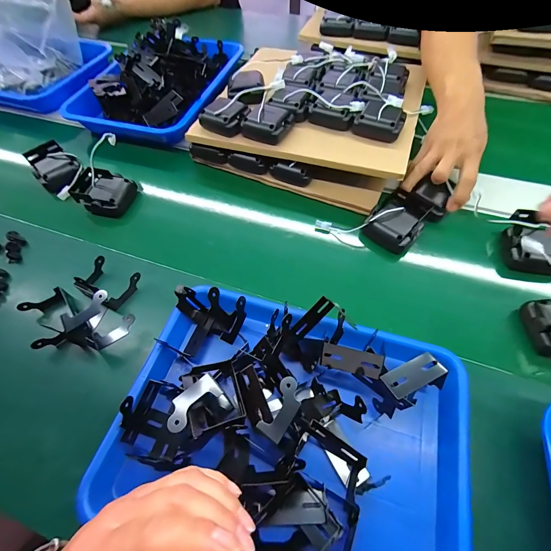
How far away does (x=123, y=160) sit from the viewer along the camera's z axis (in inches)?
23.47

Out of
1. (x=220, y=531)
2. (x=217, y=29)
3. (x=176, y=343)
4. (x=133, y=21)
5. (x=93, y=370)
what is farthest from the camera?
(x=217, y=29)

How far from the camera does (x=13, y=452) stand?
0.365 meters

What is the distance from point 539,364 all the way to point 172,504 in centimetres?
46.0

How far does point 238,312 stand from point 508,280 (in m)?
0.382

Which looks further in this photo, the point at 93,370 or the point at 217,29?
the point at 217,29

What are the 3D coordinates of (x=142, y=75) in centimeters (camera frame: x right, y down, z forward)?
(-25.8, -38.8, 58.2)

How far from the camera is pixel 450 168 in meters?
0.427

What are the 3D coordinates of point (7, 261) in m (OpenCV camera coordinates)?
(-0.400, -0.021, 0.447)

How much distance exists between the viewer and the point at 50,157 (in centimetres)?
52.6

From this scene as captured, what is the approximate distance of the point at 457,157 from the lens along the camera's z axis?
423 millimetres

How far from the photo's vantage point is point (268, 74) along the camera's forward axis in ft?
1.805

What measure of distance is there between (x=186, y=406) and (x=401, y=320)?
38.0cm

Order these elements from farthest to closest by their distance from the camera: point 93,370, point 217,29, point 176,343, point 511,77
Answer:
1. point 217,29
2. point 511,77
3. point 93,370
4. point 176,343

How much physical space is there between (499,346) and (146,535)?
47.7cm

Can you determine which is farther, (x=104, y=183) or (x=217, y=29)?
(x=217, y=29)

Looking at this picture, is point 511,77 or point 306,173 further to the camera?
point 511,77

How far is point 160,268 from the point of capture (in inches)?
16.80

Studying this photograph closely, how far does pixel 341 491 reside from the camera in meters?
0.273

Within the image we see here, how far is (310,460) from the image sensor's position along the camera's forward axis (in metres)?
0.286

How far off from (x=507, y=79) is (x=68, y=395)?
957 mm

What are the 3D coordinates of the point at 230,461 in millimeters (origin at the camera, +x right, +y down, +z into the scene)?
(-44, 183, 295)

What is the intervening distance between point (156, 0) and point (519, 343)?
1214 millimetres
